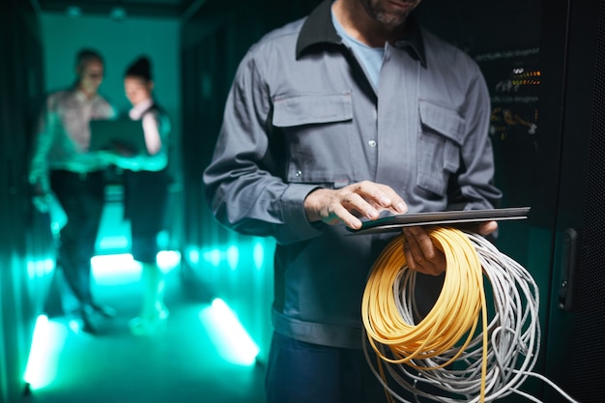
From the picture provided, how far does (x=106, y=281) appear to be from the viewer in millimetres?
2080

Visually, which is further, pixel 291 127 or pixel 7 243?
pixel 7 243

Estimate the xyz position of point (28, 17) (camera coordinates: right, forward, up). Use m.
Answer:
(-1.03, 2.05, 0.69)

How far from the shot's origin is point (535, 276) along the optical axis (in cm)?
148

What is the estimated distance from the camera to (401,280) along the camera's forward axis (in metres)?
1.22

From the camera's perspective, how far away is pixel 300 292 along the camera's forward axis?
130cm

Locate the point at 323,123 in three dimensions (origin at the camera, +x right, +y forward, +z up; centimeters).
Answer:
(5, 126, 18)

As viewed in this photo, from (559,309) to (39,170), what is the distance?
6.18 feet

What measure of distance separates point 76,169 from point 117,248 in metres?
0.35

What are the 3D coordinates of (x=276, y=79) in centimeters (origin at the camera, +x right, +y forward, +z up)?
(-6, 129, 29)

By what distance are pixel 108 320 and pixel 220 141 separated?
1.27 metres

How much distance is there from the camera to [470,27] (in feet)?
5.73

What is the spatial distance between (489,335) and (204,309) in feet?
5.73

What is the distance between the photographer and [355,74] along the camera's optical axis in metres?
1.31

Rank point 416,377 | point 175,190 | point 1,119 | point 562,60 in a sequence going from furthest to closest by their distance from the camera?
point 175,190 → point 1,119 → point 562,60 → point 416,377

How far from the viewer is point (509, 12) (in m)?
1.58

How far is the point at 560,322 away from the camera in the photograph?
1339 mm

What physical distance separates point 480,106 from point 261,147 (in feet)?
1.89

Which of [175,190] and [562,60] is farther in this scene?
[175,190]

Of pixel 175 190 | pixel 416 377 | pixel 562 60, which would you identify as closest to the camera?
pixel 416 377

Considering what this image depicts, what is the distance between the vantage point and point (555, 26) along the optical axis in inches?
52.7

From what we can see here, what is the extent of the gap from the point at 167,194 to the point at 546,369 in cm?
167

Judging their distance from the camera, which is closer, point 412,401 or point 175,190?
point 412,401
